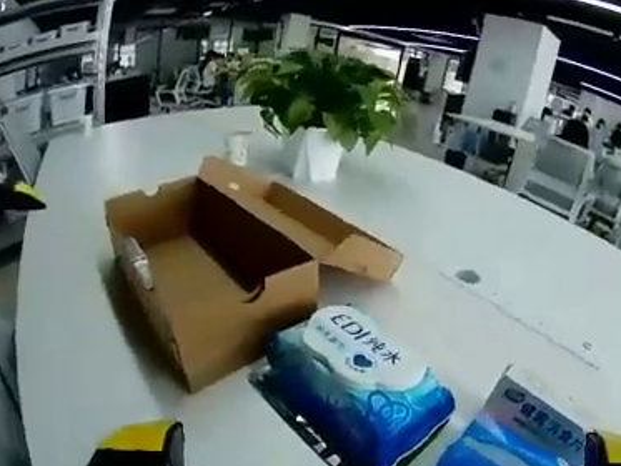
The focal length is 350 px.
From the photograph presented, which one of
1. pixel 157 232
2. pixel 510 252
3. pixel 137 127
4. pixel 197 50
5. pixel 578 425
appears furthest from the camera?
pixel 197 50

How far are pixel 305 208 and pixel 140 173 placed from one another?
481 millimetres

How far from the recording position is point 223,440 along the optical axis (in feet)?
0.812

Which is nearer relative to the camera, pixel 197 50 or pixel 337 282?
pixel 337 282

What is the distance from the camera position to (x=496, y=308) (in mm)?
427

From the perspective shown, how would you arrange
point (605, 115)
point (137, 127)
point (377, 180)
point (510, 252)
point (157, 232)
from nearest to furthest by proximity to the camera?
point (157, 232) < point (510, 252) < point (377, 180) < point (137, 127) < point (605, 115)

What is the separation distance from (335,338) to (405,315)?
16.4 cm

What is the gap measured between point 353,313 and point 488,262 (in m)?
0.348

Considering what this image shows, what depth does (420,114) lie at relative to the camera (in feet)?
18.578

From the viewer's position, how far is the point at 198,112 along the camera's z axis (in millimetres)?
1619

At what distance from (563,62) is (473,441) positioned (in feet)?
23.406

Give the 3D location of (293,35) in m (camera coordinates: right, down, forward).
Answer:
(-0.503, -3.842, 6.118)

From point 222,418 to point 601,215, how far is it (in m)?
3.115

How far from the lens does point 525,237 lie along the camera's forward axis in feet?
2.157

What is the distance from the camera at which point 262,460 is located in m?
0.234

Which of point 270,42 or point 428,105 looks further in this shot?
point 270,42

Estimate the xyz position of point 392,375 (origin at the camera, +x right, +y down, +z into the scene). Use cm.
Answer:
(5.7, 10.4, 23.6)

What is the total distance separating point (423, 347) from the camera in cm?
35.8

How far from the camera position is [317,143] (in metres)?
0.760

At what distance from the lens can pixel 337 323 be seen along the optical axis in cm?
29.4

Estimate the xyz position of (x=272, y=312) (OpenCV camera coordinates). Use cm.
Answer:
(-3.6, 7.1, 31.5)

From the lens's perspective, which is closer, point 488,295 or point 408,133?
point 488,295

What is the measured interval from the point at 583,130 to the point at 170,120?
258.5cm
